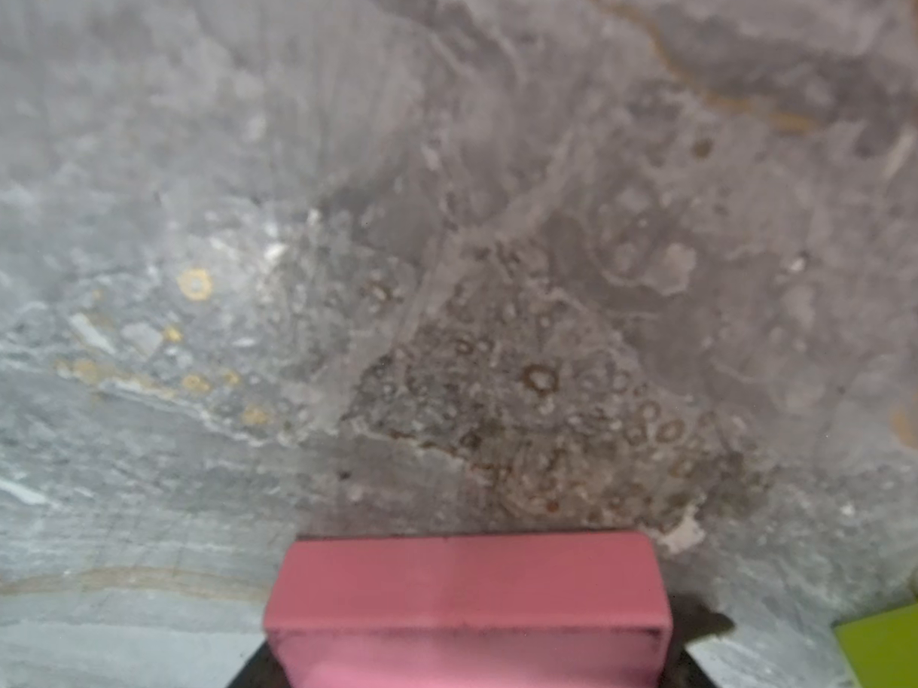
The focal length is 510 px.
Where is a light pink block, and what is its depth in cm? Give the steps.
Position in the image: (438, 625)
Edges: (267, 632), (670, 622)
Size in pixels = sqrt((670 - 267)^2 + (632 - 622)^2) = 403 px
Actual size: about 5.8 cm
Depth = focal length * actual size / size in pixels = 510 * 5.8 / 403 = 7.3 cm
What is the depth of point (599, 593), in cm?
7.4
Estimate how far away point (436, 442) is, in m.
0.073
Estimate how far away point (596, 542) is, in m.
0.080
